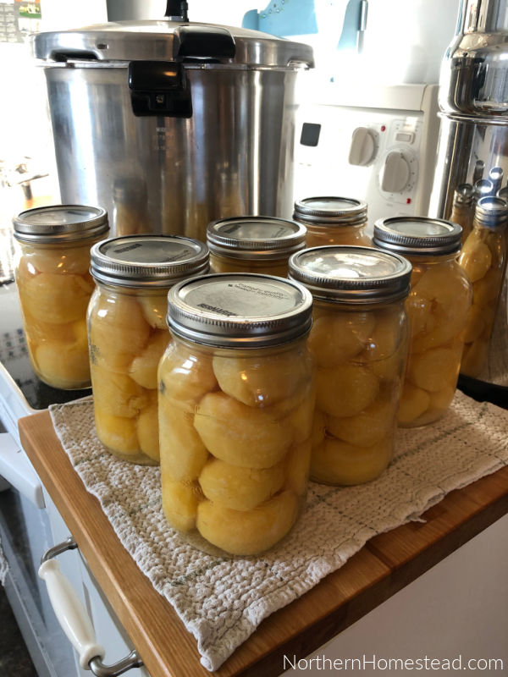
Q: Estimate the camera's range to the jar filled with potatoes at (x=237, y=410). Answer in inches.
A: 20.7 inches.
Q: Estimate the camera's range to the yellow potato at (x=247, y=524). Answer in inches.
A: 21.9 inches.
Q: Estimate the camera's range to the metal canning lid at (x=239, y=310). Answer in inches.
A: 21.1 inches.
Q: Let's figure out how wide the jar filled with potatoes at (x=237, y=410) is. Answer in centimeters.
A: 10.2 centimeters.
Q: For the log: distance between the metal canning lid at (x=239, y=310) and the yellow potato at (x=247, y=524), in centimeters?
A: 14.7 centimeters.
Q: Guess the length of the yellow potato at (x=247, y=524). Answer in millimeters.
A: 67 millimeters.
